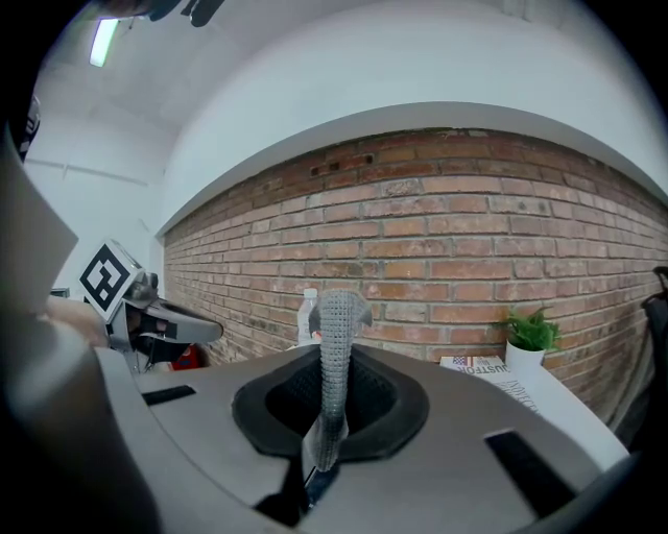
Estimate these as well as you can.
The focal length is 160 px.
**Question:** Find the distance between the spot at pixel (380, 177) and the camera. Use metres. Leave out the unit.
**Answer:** 0.431

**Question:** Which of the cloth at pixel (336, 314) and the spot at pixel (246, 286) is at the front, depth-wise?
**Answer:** cloth at pixel (336, 314)

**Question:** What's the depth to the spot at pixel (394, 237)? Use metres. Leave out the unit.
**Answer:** 0.416

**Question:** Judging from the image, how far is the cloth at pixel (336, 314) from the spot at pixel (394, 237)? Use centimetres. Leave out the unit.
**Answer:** 38.1

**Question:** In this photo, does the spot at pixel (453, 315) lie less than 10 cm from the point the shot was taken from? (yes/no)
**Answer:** No

